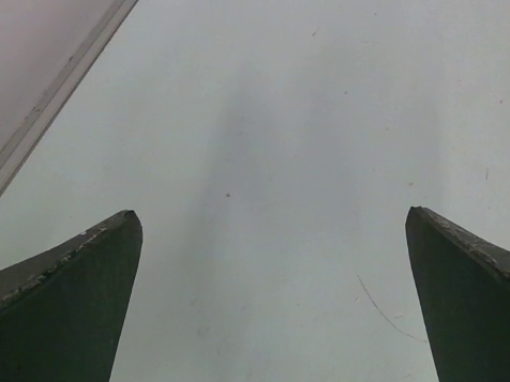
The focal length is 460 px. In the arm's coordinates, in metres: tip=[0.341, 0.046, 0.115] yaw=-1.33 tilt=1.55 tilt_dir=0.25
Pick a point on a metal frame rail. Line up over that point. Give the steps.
Metal frame rail: pixel (45, 105)
Spot straight below the gripper: (287, 337)
Offset right in the picture ≈ -0.194 m
Offset up in the picture ≈ 0.191 m
Picture right, in the arm's axes = (cos(yaw), sin(yaw)) = (cos(-1.33), sin(-1.33)) = (0.238, -0.971)
Picture up, in the arm's axes = (-sin(yaw), cos(yaw)) = (0.971, 0.238)
Move = offset right × picture right + offset up × picture up = -0.194 × (0.238, -0.971) + 0.191 × (0.971, 0.238) = (0.139, 0.234) m
Target = tip + move = (0.341, 0.046) + (0.139, 0.234) = (0.480, 0.280) m
Distance to move = √(0.139² + 0.234²) = 0.272 m
Lined up to begin with (within 0.02 m)? 0.272 ≥ 0.02, so no
